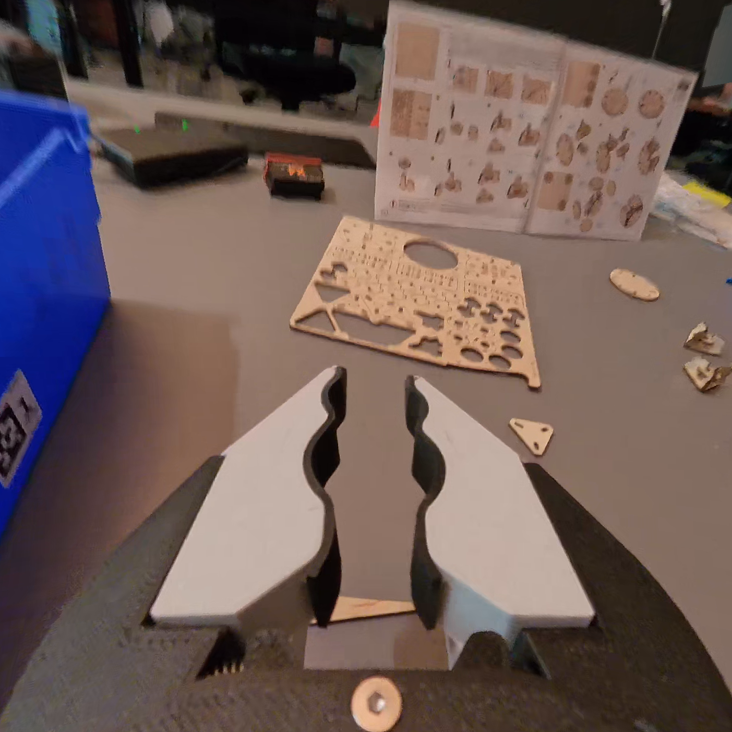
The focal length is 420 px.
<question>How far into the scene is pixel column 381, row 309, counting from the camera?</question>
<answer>It's 0.331 m away.</answer>
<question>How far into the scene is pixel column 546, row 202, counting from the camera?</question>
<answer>It's 0.491 m away.</answer>
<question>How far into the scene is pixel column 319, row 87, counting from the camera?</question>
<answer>It's 2.033 m away.</answer>
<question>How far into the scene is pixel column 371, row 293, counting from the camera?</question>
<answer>It's 0.343 m away.</answer>
